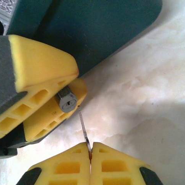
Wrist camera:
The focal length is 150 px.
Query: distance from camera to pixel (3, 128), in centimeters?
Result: 8 centimeters
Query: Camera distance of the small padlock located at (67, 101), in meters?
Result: 0.10 meters
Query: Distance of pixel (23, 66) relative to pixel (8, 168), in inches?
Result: 10 inches
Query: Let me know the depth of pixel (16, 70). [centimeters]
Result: 7 centimeters
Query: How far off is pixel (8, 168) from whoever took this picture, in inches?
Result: 10 inches
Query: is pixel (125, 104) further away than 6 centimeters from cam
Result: yes
